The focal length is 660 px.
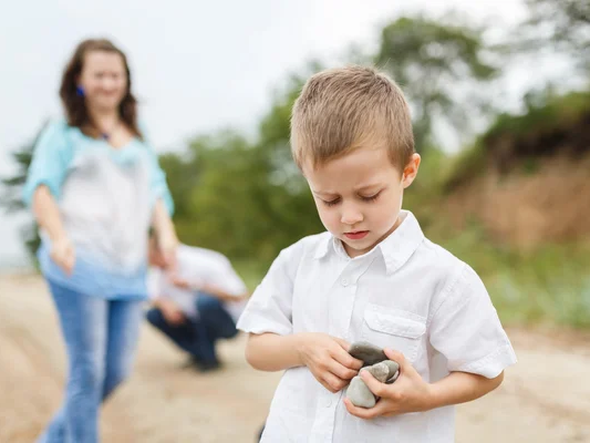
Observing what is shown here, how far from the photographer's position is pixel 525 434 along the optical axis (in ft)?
11.8

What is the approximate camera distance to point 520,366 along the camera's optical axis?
203 inches

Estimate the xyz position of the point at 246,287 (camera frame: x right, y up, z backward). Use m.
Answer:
(-0.98, -1.33, -13.30)

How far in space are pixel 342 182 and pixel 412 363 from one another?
1.55ft

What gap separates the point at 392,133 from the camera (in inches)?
60.3

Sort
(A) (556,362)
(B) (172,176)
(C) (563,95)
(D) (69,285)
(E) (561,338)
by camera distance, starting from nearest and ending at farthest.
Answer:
(D) (69,285), (A) (556,362), (E) (561,338), (C) (563,95), (B) (172,176)

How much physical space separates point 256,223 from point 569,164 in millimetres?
7934

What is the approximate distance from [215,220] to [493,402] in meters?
15.6

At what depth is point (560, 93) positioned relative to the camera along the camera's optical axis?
13.1 meters

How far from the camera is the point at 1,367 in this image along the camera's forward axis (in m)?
5.39

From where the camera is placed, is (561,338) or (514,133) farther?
(514,133)

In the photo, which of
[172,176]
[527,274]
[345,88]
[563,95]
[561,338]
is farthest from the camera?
[172,176]

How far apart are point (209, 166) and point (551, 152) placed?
1270 centimetres

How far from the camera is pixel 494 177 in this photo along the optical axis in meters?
14.3

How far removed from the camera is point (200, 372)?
564 centimetres

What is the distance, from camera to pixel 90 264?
9.32ft

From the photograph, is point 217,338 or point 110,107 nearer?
point 110,107

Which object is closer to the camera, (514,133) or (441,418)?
(441,418)

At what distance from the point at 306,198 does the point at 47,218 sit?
13.5 metres

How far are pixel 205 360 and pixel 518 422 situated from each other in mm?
2860

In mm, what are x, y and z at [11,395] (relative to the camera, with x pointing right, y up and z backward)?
(-1951, -1200, -4568)

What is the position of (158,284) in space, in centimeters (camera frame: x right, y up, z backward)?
(-123, -56, -597)

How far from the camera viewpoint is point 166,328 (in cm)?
600
